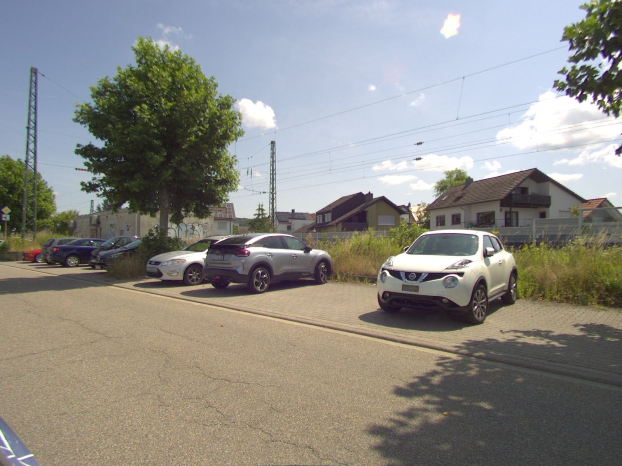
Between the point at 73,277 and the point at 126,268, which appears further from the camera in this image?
the point at 73,277

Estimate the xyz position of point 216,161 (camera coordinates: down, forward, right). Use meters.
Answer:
(-2.66, 14.69, -3.60)

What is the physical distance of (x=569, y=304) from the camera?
8.37 meters

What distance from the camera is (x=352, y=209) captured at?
169 ft

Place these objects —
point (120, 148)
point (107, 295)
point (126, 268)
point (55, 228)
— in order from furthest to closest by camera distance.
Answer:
point (55, 228)
point (126, 268)
point (120, 148)
point (107, 295)

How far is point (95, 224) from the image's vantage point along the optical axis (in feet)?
102

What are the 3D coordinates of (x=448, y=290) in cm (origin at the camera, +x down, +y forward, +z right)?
(87, 608, 213)

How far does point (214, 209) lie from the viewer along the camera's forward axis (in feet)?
57.6

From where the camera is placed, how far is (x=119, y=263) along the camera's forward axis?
14.2m

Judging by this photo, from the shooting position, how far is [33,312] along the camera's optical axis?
7835 millimetres

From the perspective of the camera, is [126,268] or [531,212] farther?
[531,212]

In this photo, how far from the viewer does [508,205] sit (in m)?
42.1

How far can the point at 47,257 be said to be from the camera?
19097 mm

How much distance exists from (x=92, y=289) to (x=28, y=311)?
3764mm

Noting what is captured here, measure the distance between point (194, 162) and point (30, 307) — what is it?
7470 millimetres

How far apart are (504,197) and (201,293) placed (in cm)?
3908

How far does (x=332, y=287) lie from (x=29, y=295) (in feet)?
27.3

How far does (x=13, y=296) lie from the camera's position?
9.98 meters

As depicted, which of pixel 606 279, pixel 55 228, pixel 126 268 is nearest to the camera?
pixel 606 279

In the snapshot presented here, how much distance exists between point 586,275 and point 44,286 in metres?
15.4

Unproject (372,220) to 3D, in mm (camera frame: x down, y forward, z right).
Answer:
(-1557, 48973, 7649)

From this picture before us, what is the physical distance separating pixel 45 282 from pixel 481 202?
42.1m

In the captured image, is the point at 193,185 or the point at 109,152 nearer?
the point at 109,152
